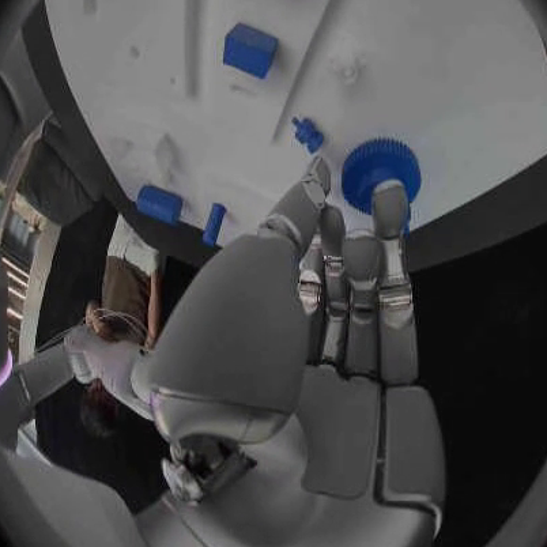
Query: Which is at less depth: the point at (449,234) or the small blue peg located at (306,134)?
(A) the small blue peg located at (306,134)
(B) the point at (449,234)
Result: (A)
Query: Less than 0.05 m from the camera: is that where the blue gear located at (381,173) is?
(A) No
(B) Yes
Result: (A)
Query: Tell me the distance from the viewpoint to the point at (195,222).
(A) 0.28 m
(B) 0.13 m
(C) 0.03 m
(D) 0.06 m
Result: (A)
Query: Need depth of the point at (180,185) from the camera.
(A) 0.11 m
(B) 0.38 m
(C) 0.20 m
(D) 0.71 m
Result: (C)
